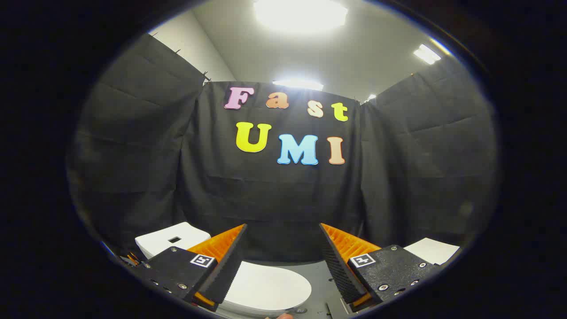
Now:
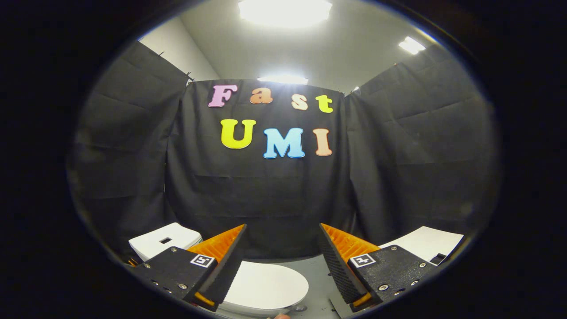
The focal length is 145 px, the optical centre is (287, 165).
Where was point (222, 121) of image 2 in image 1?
[238, 124]
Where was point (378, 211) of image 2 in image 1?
[385, 222]
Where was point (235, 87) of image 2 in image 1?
[252, 90]
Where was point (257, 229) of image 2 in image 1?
[263, 232]
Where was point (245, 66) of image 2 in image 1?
[262, 69]
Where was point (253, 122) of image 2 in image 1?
[268, 126]
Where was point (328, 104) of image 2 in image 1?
[344, 112]
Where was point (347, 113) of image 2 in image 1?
[362, 123]
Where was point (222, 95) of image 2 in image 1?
[238, 97]
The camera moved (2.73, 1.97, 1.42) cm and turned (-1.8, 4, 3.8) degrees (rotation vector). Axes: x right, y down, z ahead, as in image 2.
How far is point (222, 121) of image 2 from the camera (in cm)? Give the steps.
In image 1: (238, 124)
Lens distortion: too large to triangulate
Estimated depth ≈ 121.3 cm
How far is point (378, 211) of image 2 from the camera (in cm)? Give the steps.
In image 1: (385, 222)
Lens distortion: too large to triangulate
Estimated depth ≈ 85.9 cm
